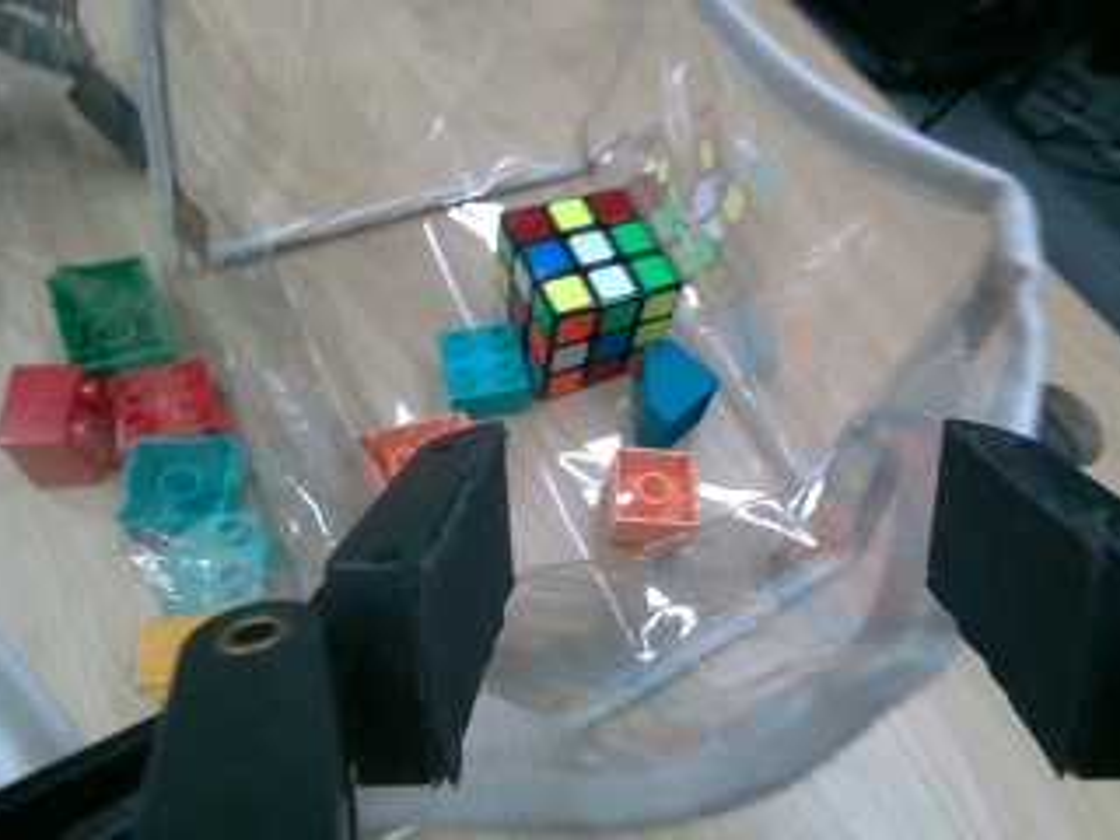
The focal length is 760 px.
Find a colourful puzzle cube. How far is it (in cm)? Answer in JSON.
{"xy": [589, 278], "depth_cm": 28.8}
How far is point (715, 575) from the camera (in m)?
0.30
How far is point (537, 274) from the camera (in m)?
0.28
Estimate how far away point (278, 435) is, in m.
0.29
